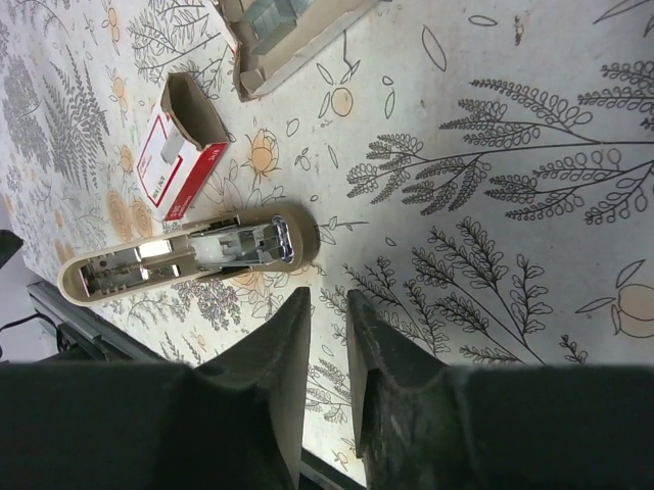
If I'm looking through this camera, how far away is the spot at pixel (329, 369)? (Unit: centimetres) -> 17.6
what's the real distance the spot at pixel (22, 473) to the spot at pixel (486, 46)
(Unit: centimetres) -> 11.2
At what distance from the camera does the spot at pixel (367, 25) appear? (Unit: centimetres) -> 11.7
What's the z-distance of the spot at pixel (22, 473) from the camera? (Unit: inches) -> 1.1
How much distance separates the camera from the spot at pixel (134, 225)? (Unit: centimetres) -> 27.9
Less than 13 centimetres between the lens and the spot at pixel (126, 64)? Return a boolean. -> false
